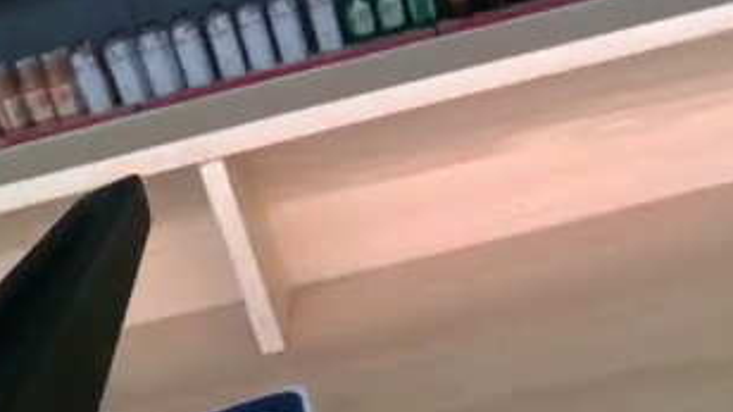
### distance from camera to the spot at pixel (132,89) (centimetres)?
196.5 centimetres

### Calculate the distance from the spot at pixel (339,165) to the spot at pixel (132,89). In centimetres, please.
152.4 centimetres

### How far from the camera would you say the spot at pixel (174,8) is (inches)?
81.2 inches

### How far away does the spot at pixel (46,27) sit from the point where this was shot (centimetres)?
205.2 centimetres

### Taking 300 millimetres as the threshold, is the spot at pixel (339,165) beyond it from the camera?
yep

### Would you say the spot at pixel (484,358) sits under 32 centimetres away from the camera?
nope

